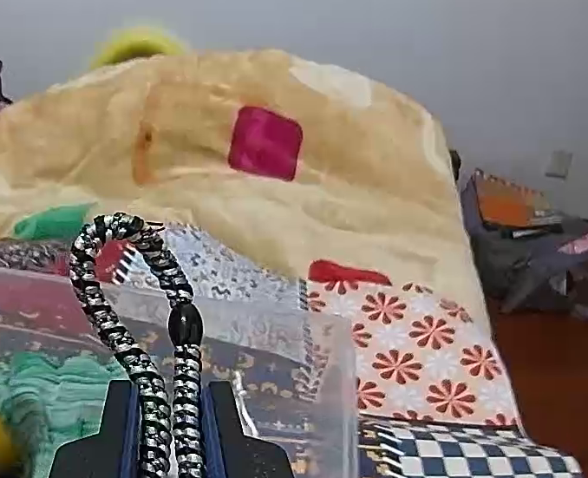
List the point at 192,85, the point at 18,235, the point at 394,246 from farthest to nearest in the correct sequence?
the point at 192,85 → the point at 394,246 → the point at 18,235

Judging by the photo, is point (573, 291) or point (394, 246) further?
point (573, 291)

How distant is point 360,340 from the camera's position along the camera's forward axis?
0.450 metres

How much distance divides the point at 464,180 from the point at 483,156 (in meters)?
0.097

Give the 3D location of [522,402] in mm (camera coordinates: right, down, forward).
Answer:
(517, 337, 1064)

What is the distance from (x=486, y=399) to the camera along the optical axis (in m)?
0.393

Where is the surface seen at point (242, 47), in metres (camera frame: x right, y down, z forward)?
(-0.123, -0.524, 1.403)

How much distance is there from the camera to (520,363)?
1163 millimetres

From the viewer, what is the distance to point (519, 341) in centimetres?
122.7

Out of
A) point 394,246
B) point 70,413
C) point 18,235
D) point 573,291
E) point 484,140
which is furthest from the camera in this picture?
point 484,140

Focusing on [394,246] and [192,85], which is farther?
[192,85]

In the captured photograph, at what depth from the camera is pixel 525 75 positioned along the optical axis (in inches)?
56.05

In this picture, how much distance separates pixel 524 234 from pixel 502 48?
0.533m

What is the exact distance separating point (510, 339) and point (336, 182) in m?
0.816

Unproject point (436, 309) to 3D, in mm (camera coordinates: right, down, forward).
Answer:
(135, 63, 486)

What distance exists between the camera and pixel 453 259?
0.601 m

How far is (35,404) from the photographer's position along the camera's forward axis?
187 mm

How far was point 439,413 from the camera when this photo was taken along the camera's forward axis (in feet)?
1.249

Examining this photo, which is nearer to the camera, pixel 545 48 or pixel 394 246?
pixel 394 246

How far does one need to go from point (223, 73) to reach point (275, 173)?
0.161 meters

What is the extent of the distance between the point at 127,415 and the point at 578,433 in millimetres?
1166

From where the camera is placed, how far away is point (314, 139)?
2.179ft

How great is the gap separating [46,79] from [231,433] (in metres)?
1.594
